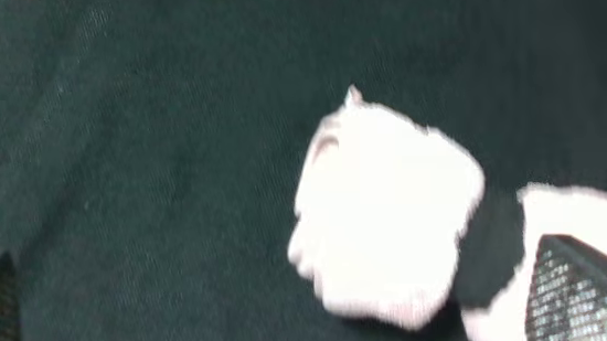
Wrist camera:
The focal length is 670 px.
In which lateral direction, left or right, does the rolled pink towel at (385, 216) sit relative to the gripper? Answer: Right.
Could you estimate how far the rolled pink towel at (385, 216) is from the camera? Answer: ~29.8cm.
